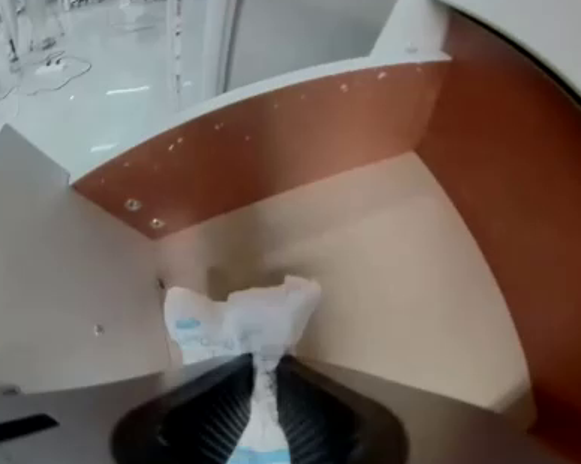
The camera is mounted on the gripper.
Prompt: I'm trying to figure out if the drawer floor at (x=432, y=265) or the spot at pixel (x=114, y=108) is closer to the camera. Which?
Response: the drawer floor at (x=432, y=265)

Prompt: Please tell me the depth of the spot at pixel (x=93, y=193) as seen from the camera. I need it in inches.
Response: 5.0 inches

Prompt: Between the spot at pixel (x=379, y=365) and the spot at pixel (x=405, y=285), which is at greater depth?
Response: the spot at pixel (x=405, y=285)

